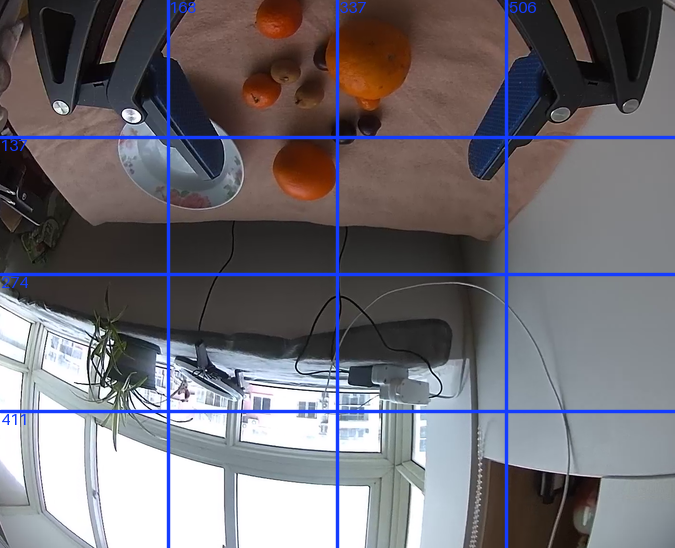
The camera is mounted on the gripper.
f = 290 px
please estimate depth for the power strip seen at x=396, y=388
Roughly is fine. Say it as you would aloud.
fifty-two centimetres
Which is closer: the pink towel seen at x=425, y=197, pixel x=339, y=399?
the pink towel seen at x=425, y=197
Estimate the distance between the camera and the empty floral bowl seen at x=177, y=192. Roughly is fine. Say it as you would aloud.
thirty-seven centimetres
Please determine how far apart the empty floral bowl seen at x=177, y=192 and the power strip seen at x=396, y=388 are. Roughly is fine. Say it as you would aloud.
fifty centimetres
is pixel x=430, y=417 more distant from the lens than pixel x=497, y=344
yes
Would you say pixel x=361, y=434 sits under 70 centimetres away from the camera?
no
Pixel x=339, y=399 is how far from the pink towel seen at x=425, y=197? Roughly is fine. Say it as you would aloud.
one hundred nine centimetres
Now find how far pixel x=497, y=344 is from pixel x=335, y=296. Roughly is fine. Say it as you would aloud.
thirty-one centimetres
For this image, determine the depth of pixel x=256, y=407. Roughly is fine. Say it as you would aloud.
one hundred twenty-two centimetres
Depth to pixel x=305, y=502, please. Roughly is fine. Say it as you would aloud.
one hundred centimetres
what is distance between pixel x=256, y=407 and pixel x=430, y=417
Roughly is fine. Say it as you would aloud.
eighty-four centimetres
